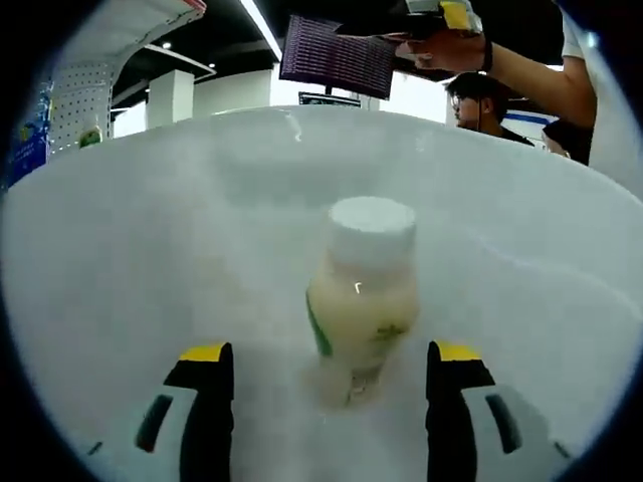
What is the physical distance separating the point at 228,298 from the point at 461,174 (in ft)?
0.703

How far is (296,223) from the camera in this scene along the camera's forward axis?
150 millimetres

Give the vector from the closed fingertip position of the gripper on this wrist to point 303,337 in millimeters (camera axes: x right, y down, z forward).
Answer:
(-23, 45, 76)

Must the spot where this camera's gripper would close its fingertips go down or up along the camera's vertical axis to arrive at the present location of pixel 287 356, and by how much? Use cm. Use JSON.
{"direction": "down", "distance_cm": 6.2}

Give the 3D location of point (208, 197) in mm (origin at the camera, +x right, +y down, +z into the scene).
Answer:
(-88, -34, 134)

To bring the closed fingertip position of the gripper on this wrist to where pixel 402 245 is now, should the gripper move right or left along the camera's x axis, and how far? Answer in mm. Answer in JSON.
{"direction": "right", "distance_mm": 30}

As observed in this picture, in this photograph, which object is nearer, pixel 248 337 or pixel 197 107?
pixel 248 337

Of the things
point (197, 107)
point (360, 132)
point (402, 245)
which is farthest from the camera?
point (197, 107)

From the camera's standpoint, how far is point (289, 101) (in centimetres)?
357.6

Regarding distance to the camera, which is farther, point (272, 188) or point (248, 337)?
point (248, 337)

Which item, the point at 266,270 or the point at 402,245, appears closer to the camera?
the point at 402,245

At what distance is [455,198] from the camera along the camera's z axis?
0.443ft

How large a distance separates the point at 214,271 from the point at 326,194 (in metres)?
0.110

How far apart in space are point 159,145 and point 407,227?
0.174m

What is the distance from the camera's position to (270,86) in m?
3.401

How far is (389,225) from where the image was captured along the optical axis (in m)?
0.076

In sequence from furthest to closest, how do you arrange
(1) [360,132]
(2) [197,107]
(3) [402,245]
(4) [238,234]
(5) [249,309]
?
1. (2) [197,107]
2. (5) [249,309]
3. (4) [238,234]
4. (1) [360,132]
5. (3) [402,245]

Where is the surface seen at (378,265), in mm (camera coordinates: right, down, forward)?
(19, 8, 79)

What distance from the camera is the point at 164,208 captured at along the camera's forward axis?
4.98 inches

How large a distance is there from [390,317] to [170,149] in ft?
0.590

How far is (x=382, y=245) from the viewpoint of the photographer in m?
0.075

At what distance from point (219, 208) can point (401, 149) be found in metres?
0.136

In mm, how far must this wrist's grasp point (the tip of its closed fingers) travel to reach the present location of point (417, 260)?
89

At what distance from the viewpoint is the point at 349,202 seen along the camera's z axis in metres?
0.094

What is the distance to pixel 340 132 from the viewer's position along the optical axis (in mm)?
126

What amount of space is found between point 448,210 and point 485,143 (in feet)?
0.203

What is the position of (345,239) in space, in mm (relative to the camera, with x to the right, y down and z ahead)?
(6, -2, 79)
